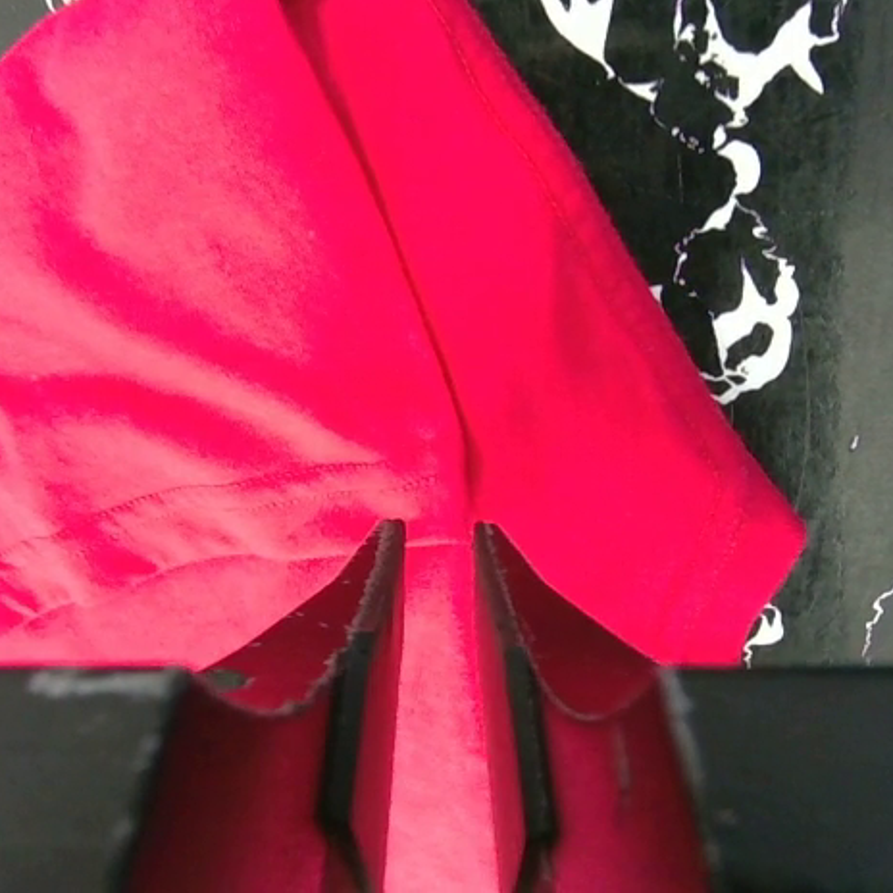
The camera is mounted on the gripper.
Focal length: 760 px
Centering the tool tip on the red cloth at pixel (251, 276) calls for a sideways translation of 4cm left.
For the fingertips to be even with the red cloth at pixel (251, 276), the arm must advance 5cm.
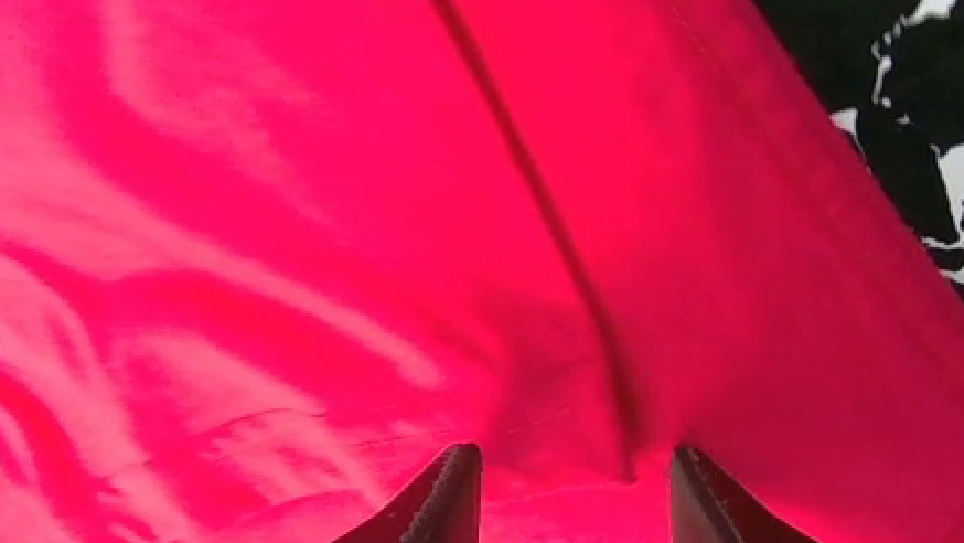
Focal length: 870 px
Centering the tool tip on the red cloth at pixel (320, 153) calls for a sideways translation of 4cm left.
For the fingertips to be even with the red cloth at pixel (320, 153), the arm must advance 4cm.
